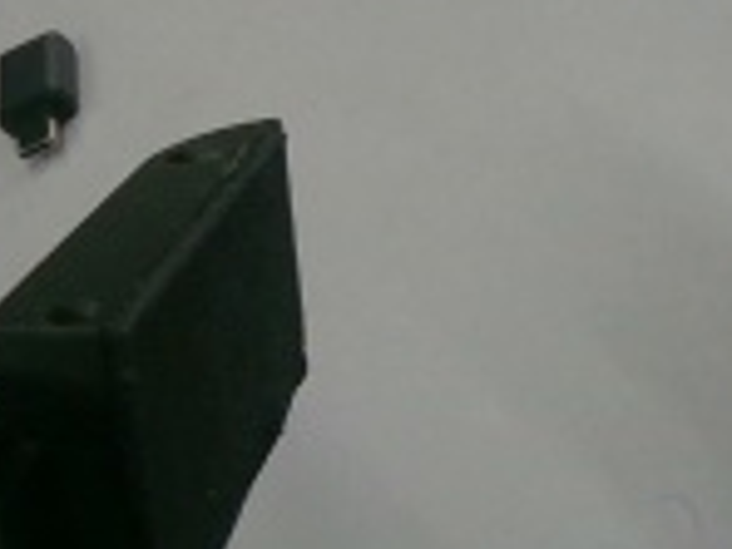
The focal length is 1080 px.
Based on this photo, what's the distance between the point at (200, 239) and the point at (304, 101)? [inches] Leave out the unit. 4.7
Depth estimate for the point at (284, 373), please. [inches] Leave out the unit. 4.0
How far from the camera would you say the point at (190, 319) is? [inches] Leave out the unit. 3.2
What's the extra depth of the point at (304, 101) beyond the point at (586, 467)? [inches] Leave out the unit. 2.2
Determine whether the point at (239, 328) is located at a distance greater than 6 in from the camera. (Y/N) N.
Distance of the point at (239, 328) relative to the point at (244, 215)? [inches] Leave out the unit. 0.4
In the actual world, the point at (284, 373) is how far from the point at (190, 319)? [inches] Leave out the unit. 0.8
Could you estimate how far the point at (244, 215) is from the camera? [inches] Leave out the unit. 3.6
